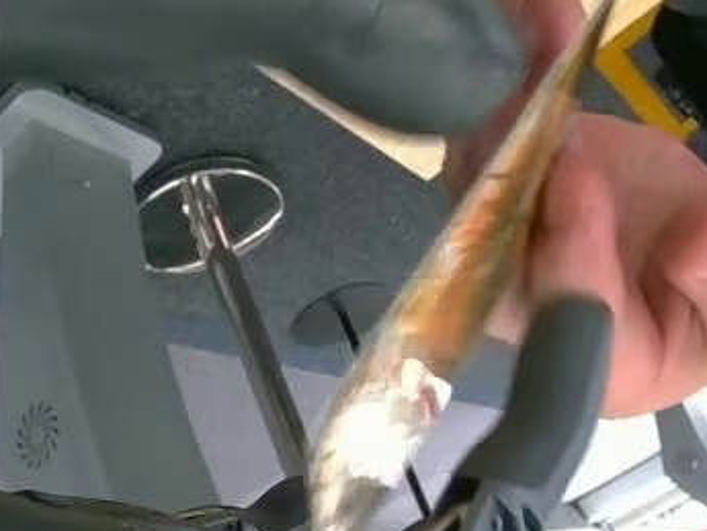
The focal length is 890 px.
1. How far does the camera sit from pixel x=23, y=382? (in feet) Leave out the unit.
4.3
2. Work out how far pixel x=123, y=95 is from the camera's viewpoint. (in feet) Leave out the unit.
5.0
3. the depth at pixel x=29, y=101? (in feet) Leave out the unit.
4.7
